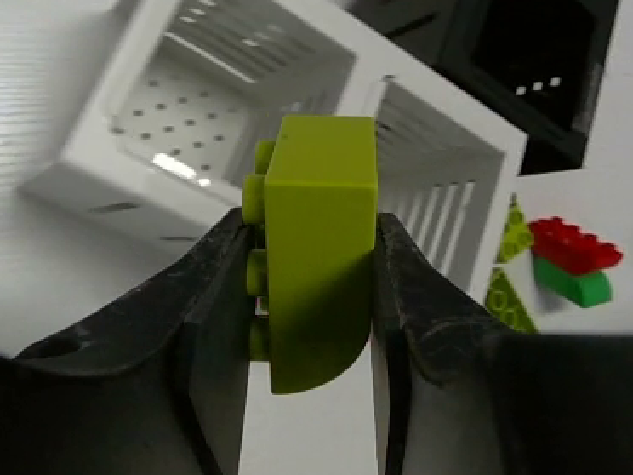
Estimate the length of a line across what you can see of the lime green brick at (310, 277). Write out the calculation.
Real span ≈ 5.6 cm
Edge pixels: (310, 114), (310, 389)
Span in pixels = 389 - 114 = 275 px
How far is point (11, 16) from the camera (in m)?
0.33
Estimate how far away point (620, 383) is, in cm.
3.2
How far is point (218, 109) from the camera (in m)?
0.37
